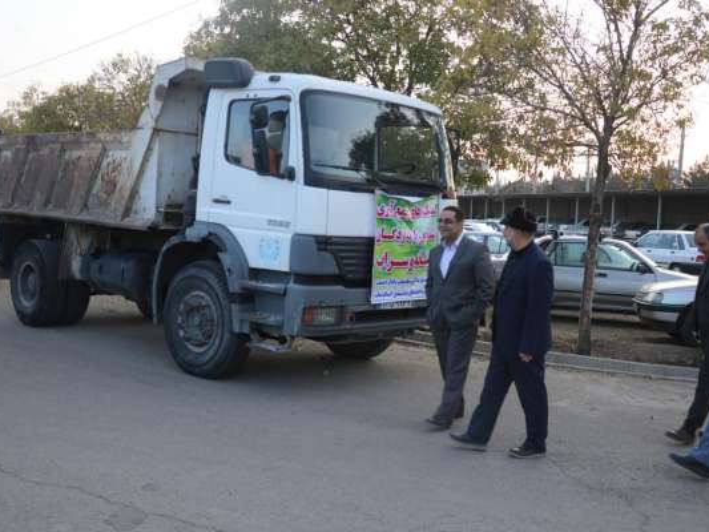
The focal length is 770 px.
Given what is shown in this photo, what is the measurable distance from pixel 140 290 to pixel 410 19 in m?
7.60

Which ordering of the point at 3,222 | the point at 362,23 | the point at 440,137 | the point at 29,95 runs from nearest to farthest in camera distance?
1. the point at 440,137
2. the point at 3,222
3. the point at 362,23
4. the point at 29,95

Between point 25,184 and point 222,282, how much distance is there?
16.3 feet

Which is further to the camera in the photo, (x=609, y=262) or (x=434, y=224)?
(x=609, y=262)

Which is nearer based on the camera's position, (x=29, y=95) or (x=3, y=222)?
(x=3, y=222)

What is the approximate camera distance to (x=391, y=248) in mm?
7213

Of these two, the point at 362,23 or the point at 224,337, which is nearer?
the point at 224,337

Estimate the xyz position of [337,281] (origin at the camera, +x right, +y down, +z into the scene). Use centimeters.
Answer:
(-16, 14, 701)

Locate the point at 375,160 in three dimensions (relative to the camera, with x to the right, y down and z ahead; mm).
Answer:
(201, -998, 7247)

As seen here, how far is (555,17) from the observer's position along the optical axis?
381 inches

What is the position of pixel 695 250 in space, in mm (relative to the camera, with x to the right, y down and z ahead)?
(10025, -450, 22655)

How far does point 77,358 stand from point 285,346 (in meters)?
2.93

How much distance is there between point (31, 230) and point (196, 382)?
5.39m

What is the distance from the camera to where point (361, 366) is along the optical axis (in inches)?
344

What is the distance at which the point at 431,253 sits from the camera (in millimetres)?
6387

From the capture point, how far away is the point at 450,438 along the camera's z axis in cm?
597

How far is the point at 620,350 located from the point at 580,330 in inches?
31.0

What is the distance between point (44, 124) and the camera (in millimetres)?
28353

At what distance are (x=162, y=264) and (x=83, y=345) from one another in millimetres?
2031

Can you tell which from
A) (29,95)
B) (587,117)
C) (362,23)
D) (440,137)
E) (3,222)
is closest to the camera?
(440,137)

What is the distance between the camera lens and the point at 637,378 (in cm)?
882

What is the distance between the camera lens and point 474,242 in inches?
240

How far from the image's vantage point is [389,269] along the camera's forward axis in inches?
284
